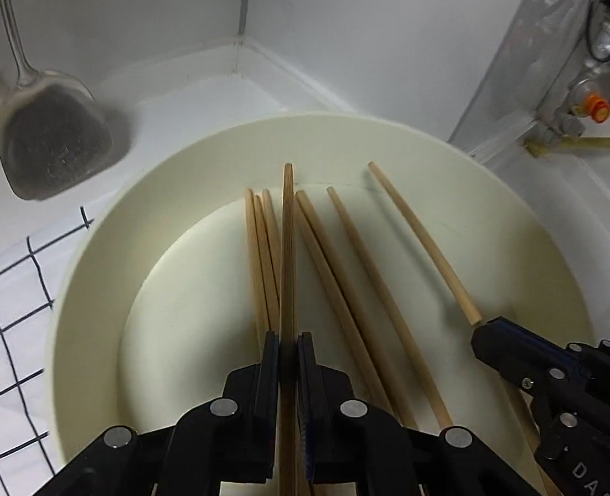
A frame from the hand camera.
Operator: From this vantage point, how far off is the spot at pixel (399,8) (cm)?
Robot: Roughly 18.7 cm.
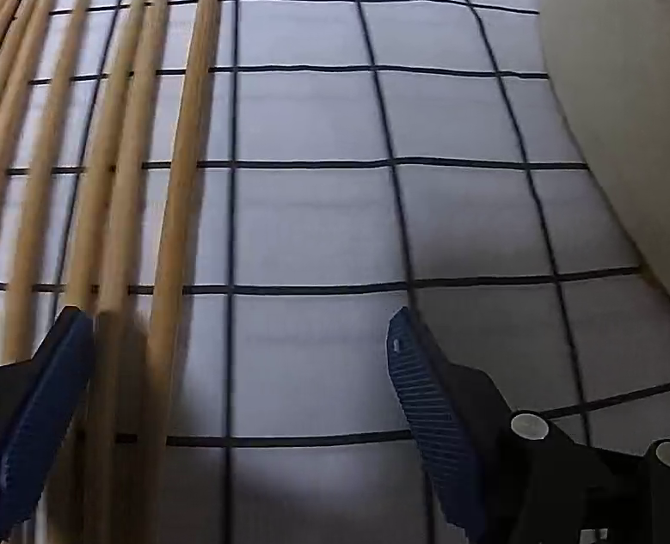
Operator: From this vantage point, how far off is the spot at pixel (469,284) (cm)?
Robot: Roughly 14.3 cm.
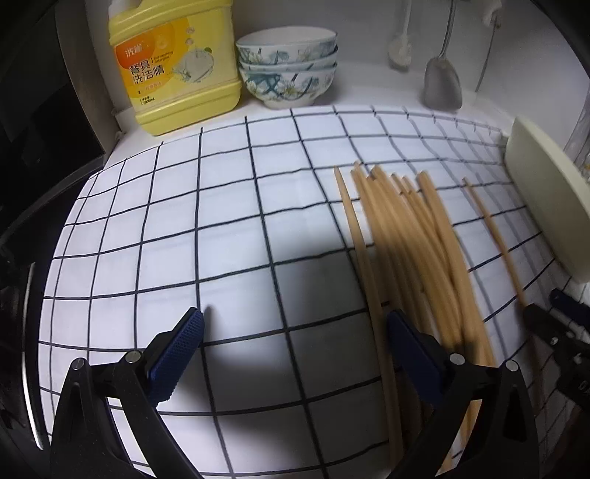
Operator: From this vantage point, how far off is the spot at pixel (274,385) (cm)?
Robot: Roughly 9.7 cm.
